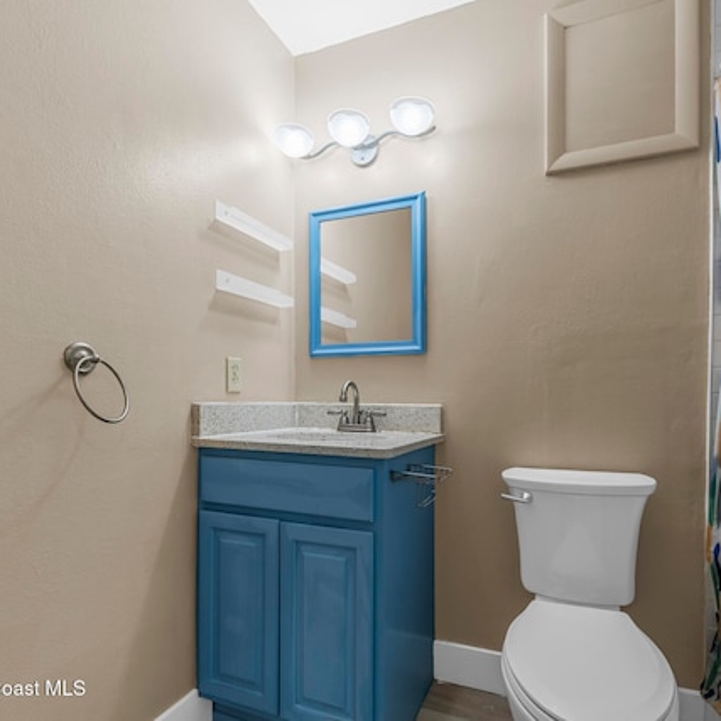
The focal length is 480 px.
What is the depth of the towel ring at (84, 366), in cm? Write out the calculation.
Edges: (74, 342), (118, 424)
Physical size ≈ 22.0 cm
Apparent size = √((118 - 74)² + (424 - 342)²) = 93 px
Distance from the camera = focal length × physical size / apparent size = 480 × 22.0 / 93 = 113.5 cm
